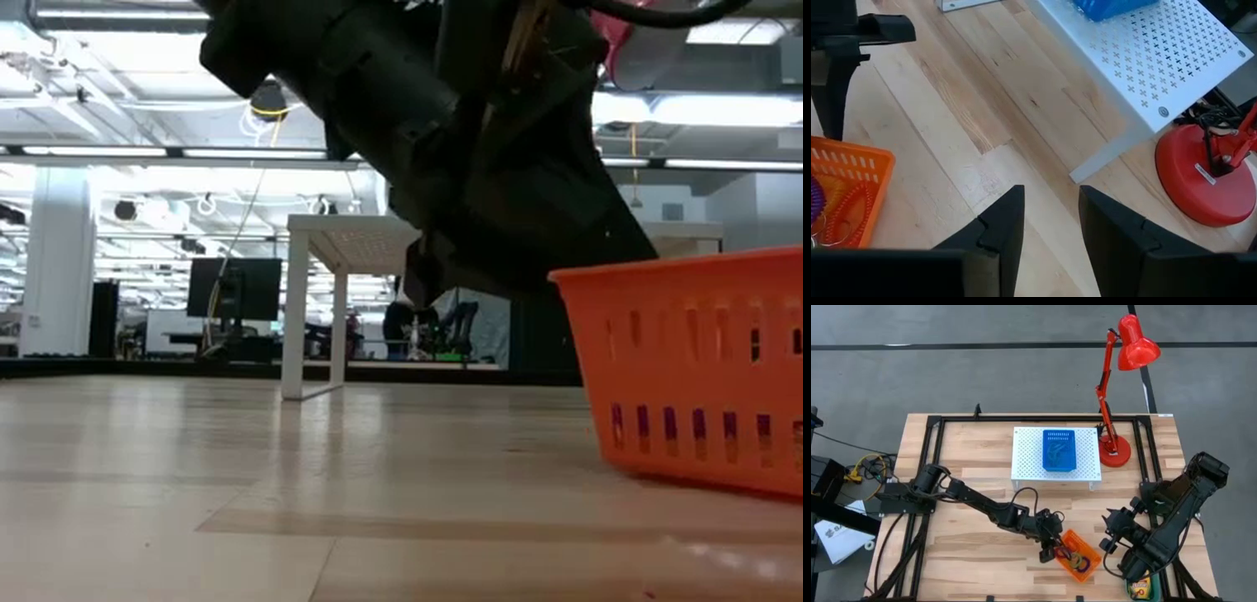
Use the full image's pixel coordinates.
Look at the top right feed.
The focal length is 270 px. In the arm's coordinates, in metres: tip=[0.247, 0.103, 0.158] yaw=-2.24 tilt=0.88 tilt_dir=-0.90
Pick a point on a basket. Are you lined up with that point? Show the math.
Basket: at (845, 157)
Going straight down, the gripper lands at: (989, 250)
Error right in the image ≈ -0.130 m
Error up in the image ≈ 0.061 m
Image right, in the arm's axes = (cos(yaw), sin(yaw)) = (cos(-2.24), sin(-2.24)) = (-0.620, -0.784)
Image up, in the arm's axes = (-sin(yaw), cos(yaw)) = (0.784, -0.620)
Move = error right · image right + error up · image up = -0.130 · (-0.620, -0.784) + 0.061 · (0.784, -0.620) = (0.128, 0.064) m
Goal = tip + move = (0.247, 0.103) + (0.128, 0.064) = (0.375, 0.167) m
Length of the move = √(0.128² + 0.064²) = 0.143 m
Lined up (within 0.02 m)? 0.143 ≥ 0.02, so no
